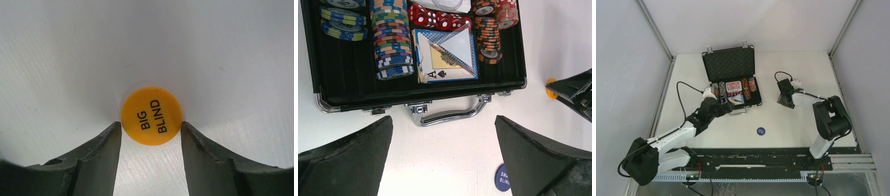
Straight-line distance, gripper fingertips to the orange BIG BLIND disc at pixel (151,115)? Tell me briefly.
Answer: 0.5 in.
